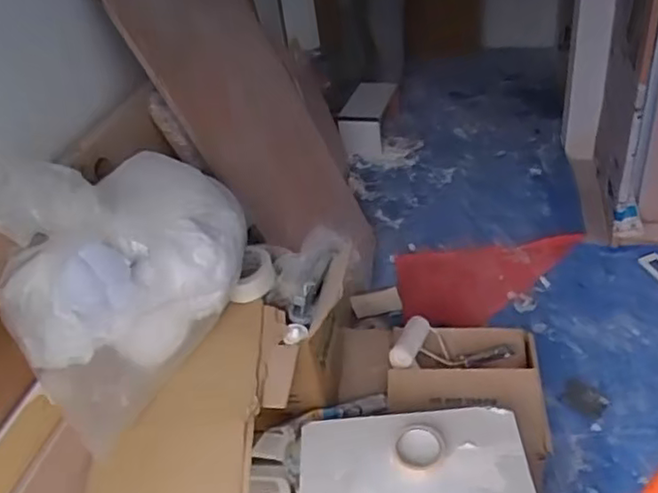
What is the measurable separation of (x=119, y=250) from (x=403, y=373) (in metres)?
0.67

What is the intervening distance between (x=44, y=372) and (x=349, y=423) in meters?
0.56

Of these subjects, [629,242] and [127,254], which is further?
[629,242]

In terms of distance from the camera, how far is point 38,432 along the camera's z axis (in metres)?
1.15

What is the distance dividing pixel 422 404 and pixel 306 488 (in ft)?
1.20

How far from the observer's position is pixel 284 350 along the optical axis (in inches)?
48.62

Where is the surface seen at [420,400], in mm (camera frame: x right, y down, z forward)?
(204, 342, 1423)

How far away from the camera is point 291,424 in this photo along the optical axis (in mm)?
1331

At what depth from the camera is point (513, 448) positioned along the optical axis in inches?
47.44

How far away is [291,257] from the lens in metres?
1.36

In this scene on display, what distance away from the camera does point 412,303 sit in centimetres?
207.0

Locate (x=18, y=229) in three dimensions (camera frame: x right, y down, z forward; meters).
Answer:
(-0.514, -0.029, 1.081)

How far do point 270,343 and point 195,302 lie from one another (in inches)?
7.47

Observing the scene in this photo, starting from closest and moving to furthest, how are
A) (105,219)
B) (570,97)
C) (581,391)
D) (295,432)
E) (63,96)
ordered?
(105,219)
(295,432)
(63,96)
(581,391)
(570,97)

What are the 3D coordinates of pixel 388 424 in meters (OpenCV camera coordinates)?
(0.116, 0.346, 1.247)

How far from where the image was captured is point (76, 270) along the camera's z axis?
3.450ft

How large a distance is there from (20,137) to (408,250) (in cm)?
134.8

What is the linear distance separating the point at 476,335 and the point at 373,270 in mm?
640

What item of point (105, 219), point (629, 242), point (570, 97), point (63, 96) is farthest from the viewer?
point (570, 97)

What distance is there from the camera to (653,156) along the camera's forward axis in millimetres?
1903

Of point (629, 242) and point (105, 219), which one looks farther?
point (629, 242)

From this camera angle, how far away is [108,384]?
46.56 inches

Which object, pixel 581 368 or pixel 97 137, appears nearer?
pixel 97 137
